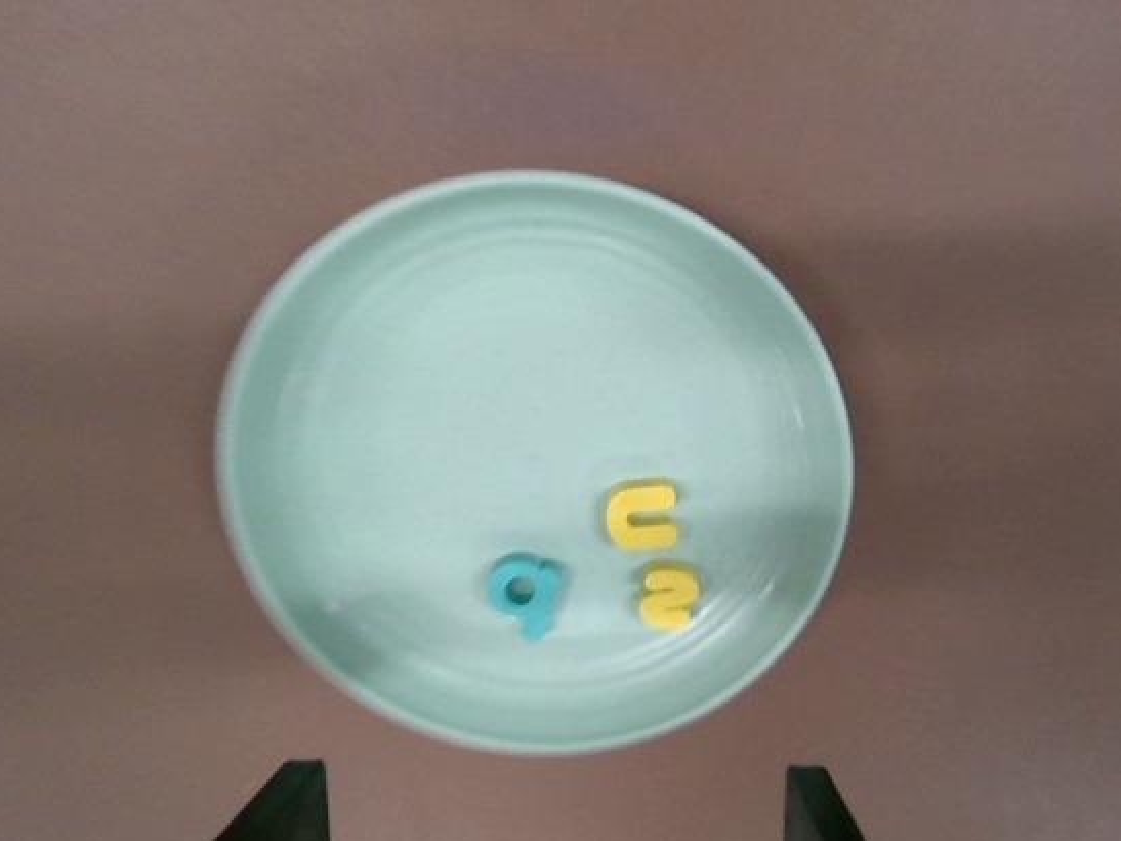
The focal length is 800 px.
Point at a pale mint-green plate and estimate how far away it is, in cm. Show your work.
Position in the image: (503, 347)
Opposite edges: (218, 462), (851, 462)
Apparent span = 851 - 218 = 633 px
Real span: about 19.6 cm
Depth = focal length * real span / apparent span = 800 * 19.6 / 633 = 24.8 cm
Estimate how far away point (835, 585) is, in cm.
29.3
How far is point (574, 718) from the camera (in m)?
0.297
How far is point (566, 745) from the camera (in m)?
0.291
